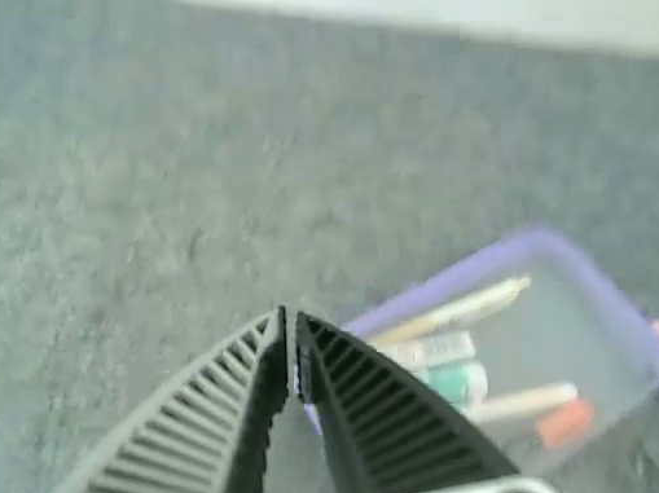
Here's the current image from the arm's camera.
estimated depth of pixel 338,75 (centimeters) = 48.1
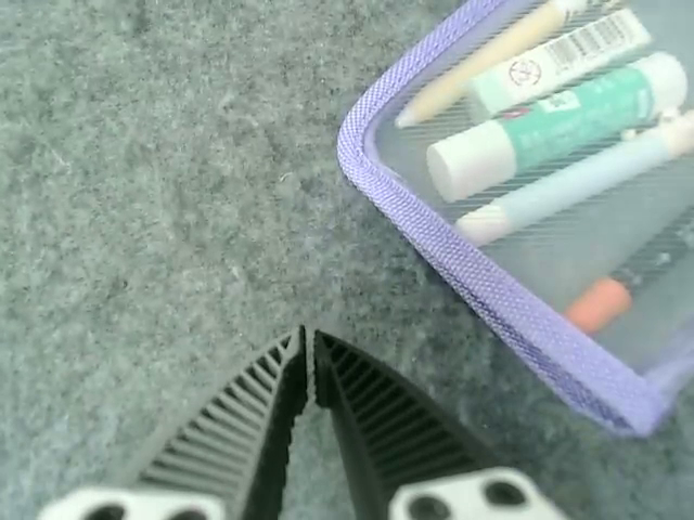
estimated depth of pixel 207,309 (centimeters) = 16.1
